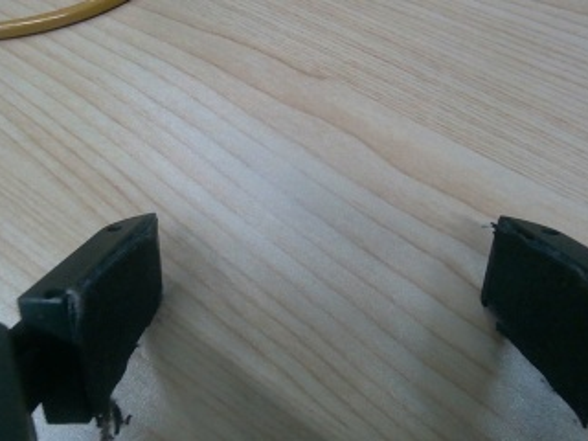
I want to know how far the spot at (447, 403) is from the spot at (96, 412). Use cm.
Answer:
7.3 centimeters
So how far away from us is the spot at (4, 22) in this picture? Use cm.
Answer:
14.0 centimeters
Estimate how far from the lens the spot at (471, 166) is. Use cm.
Answer:
12.0 centimeters
Kindly provide the distance between the spot at (114, 350) and the spot at (4, 22). Use cm.
Answer:
14.0 centimeters
Could you tell me how far apart the spot at (471, 166) and the spot at (504, 384) really are? Use cm.
Answer:
6.1 centimeters
Say the depth of the spot at (513, 311). Use cm.
Answer:
8.1 centimeters
